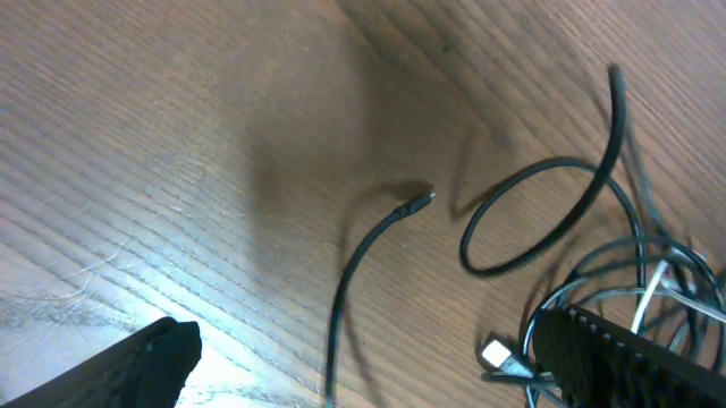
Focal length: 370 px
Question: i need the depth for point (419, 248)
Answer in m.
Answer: 0.210 m

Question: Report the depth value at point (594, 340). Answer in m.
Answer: 0.079 m

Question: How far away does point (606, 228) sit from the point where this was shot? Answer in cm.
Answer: 24.6 cm

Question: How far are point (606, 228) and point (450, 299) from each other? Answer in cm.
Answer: 12.2 cm

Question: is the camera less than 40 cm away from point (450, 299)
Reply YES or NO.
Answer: YES

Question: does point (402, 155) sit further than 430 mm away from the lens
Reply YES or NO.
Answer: NO

